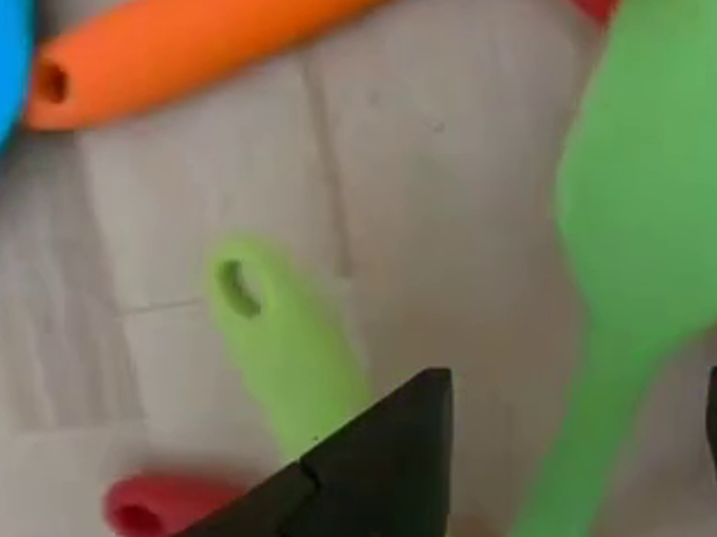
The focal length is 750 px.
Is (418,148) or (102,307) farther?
(102,307)

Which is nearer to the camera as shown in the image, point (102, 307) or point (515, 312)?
point (515, 312)

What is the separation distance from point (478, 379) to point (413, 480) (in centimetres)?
7.3

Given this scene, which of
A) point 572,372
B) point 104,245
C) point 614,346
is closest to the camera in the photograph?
point 614,346

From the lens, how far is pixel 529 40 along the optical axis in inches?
5.35

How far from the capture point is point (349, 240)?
0.152 meters

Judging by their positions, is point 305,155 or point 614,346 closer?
point 614,346

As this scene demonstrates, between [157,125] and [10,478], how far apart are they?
0.279 ft

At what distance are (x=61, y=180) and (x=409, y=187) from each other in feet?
0.231

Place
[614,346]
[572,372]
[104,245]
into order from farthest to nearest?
[104,245], [572,372], [614,346]

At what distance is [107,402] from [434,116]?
0.092 metres

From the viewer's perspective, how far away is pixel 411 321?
152 mm

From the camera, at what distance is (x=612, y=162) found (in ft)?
0.368

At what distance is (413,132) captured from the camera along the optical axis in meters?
0.145

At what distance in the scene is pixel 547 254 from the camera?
0.142m

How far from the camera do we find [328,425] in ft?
0.447

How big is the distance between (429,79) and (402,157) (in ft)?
0.052

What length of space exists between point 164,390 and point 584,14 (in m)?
0.114

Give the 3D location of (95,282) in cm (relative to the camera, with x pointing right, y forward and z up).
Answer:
(-5.2, 16.6, -0.3)

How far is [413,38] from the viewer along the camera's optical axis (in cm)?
14.1

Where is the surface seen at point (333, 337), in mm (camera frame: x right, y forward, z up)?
(-4, 139, -13)

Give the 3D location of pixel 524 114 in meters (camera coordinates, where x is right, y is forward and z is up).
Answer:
(0.032, 0.138, 0.029)

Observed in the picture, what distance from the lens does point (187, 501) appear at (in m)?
0.160
